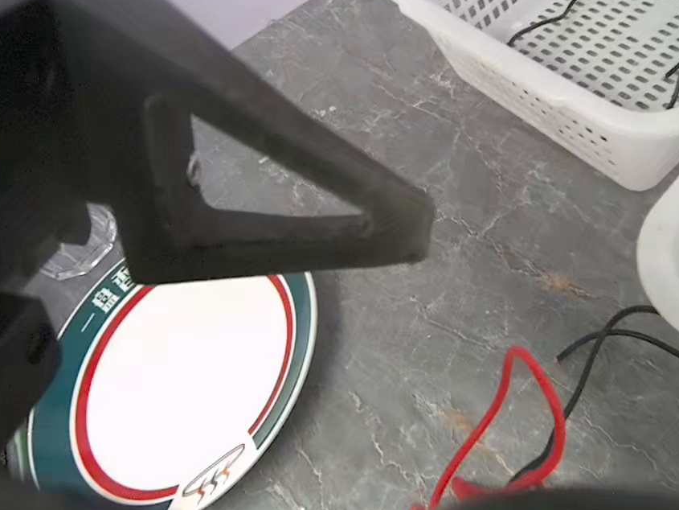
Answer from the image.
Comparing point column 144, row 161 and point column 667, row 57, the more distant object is point column 667, row 57.
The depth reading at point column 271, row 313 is 39 cm.
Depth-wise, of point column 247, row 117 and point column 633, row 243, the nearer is point column 247, row 117.
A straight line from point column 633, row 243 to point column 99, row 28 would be 30 cm long.
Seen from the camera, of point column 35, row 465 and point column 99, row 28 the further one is point column 35, row 465.
